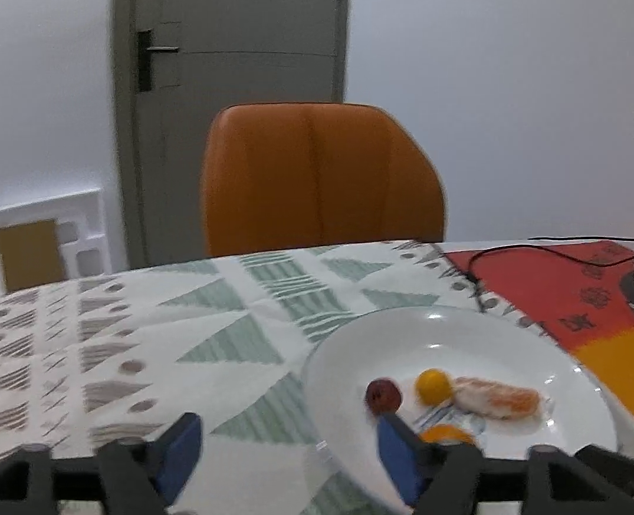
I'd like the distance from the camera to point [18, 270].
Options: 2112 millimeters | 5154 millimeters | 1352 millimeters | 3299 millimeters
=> 1352 millimeters
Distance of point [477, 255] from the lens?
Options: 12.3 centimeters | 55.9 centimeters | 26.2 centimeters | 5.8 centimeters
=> 55.9 centimeters
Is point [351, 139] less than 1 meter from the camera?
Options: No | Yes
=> Yes
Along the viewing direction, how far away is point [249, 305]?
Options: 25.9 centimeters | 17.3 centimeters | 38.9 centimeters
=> 38.9 centimeters
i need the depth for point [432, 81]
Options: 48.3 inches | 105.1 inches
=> 48.3 inches
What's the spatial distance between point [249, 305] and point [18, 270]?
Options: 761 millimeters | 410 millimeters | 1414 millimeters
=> 1414 millimeters
